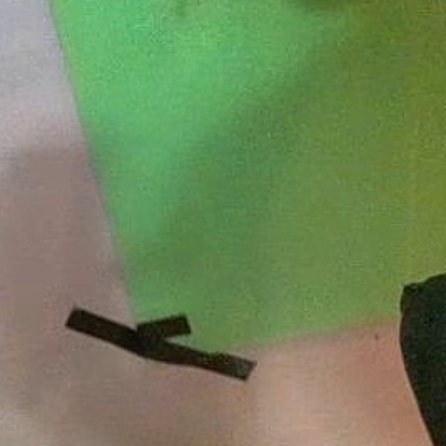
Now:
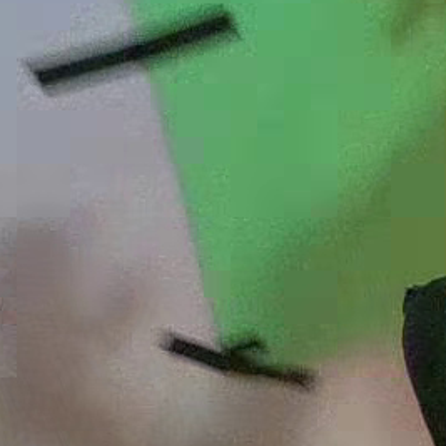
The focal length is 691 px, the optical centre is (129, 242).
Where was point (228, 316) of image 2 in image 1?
[140, 288]
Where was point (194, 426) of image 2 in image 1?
[105, 411]
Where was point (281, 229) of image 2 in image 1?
[202, 186]
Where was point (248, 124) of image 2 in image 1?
[156, 51]
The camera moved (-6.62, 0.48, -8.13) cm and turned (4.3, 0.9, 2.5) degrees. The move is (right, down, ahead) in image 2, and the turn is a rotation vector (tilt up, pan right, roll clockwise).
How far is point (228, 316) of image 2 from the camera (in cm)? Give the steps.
Match in image 1: (140, 288)
Lens distortion: small
Without the rotation = (140, 288) rotated by (-4.3, -0.9, -2.5) degrees = (132, 340)
Shift in x = 132 − 228 = -96 px
Pixels from centre = 132 − 129 = 3 px
Depth = (focal length × move right − pixels from centre × move ahead) ÷ shift = (691 × (-6.62) − 3 × (-8.13)) ÷ (-96) = (-4574.42 − (-24.39)) ÷ (-96) = -4550.03 ÷ (-96) = 47.4 cm
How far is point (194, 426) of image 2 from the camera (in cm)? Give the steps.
Match in image 1: (105, 411)
Lens distortion: small
Without the rotation = (105, 411) rotated by (-4.3, -0.9, -2.5) degrees = (102, 468)
Shift in x = 102 − 194 = -92 px
Pixels from centre = 102 − 129 = -27 px
Depth = (focal length × move right − pixels from centre × move ahead) ÷ shift = (691 × (-6.62) − (-27) × (-8.13)) ÷ (-92) = (-4574.42 − 219.51) ÷ (-92) = -4793.93 ÷ (-92) = 52.1 cm
